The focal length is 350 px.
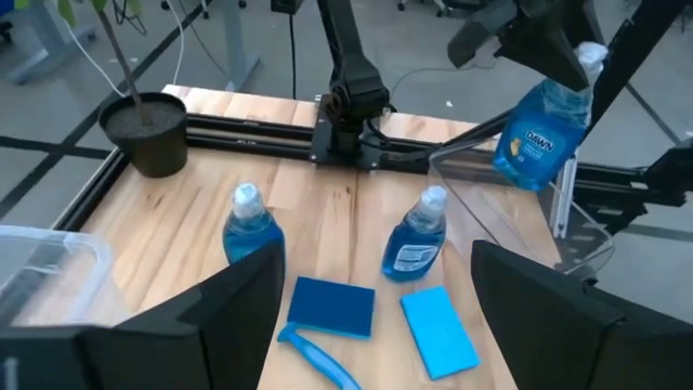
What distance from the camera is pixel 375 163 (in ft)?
2.029

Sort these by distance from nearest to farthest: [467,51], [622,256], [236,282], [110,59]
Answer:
1. [236,282]
2. [467,51]
3. [622,256]
4. [110,59]

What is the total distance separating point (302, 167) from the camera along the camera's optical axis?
626 mm

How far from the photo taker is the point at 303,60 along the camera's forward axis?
102.54 inches

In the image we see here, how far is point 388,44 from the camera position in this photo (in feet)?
9.744

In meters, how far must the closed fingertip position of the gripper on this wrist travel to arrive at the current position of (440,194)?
0.289

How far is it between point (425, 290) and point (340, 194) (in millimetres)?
212

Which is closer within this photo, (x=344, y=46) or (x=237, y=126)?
(x=344, y=46)

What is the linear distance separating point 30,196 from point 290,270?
170.6 centimetres

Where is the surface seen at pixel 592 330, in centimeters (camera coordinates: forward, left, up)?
(6.1, -4.3, -2.3)

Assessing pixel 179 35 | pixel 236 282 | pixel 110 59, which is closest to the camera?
pixel 236 282

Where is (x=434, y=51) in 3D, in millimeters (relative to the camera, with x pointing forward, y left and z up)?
(2980, -729, 1252)

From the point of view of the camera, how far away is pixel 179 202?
54.6cm

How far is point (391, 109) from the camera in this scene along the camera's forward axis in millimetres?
769

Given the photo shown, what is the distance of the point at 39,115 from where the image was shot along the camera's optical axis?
191.7cm

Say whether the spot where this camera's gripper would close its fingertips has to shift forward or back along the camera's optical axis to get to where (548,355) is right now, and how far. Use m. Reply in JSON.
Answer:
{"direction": "back", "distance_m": 0.037}

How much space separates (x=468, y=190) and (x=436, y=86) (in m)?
2.191

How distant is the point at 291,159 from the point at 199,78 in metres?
2.019

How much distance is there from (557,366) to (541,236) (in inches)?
22.39

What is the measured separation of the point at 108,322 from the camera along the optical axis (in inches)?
13.55

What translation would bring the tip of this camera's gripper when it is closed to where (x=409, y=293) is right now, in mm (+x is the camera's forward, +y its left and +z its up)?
(373, -73, -111)

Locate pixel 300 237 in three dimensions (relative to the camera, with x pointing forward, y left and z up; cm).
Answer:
(52.5, 7.3, -5.9)

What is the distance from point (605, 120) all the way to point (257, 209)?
2.923 meters

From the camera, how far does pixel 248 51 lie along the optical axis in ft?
8.456

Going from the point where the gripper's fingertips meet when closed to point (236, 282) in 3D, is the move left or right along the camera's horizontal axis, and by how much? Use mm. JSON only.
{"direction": "left", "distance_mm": 35}

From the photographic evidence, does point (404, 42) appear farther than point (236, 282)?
Yes

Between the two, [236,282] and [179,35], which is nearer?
[236,282]
